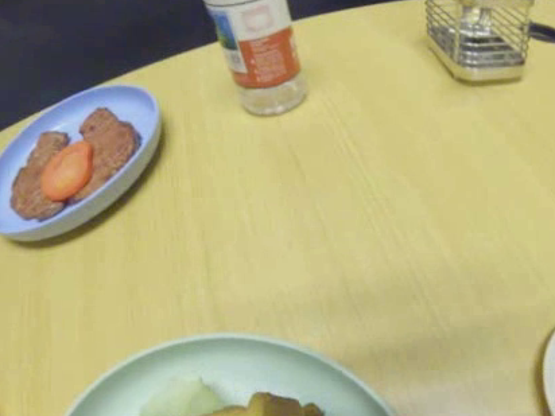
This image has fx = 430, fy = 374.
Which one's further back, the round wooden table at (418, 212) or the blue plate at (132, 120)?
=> blue plate
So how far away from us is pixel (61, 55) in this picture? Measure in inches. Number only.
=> 21.9
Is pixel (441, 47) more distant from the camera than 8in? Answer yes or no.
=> Yes
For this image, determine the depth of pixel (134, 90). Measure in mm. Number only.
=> 416
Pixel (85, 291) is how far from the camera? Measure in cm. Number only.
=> 29.0
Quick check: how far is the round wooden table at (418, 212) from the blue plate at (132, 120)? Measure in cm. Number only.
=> 29.1
